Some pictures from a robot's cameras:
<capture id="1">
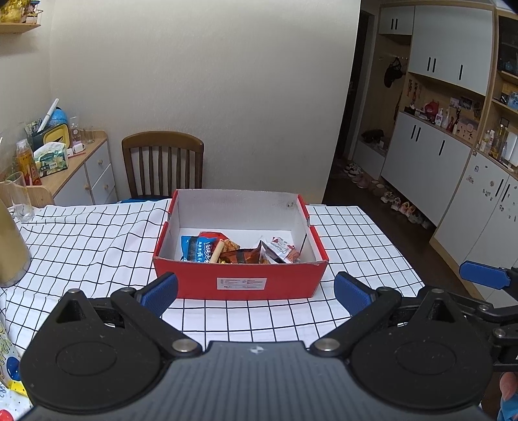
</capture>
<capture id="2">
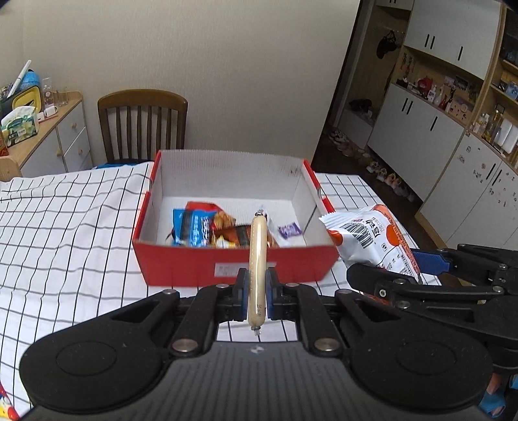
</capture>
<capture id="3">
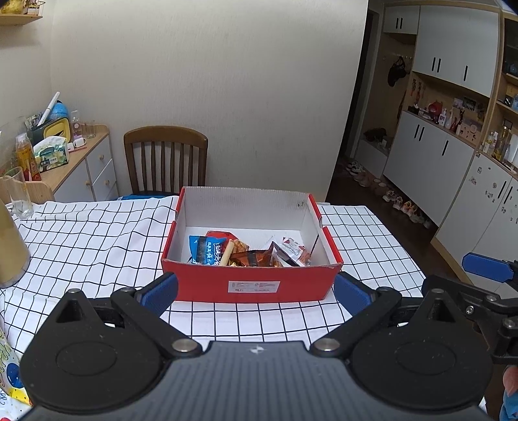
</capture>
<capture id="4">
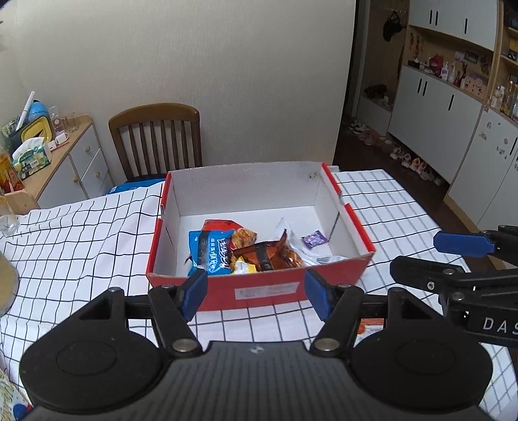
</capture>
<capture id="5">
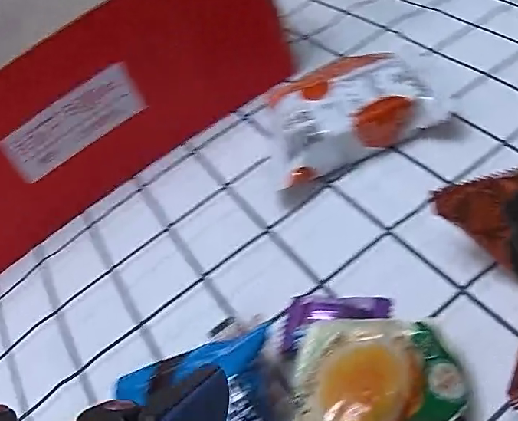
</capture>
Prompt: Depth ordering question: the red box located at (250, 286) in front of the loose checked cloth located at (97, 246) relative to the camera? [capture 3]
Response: Yes.

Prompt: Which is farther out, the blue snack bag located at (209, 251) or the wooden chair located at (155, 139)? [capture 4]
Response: The wooden chair.

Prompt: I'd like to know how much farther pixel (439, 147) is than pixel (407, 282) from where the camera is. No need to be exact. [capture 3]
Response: 118 cm.

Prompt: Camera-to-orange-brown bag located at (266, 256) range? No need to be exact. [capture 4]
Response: 32 cm.

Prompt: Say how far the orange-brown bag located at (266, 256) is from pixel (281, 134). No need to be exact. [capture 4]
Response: 103 cm.

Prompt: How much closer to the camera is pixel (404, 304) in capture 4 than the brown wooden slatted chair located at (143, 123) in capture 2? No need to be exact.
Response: 93 cm.

